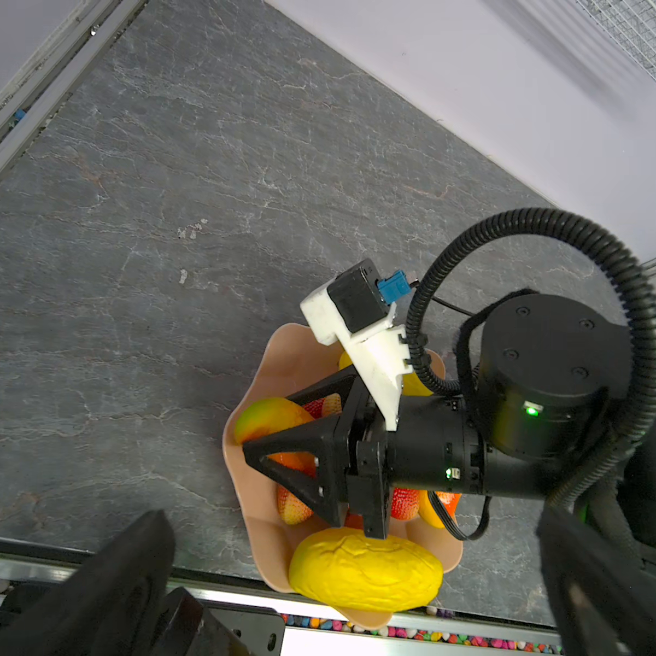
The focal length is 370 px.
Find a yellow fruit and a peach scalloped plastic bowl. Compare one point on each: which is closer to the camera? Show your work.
Yellow fruit: pixel (349, 570), depth: about 26.6 cm
Peach scalloped plastic bowl: pixel (298, 363), depth: about 36.7 cm
Comparison: 26.6 < 36.7
Closer to the camera: yellow fruit
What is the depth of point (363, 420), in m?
0.228
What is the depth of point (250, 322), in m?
0.394
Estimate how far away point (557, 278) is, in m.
0.705
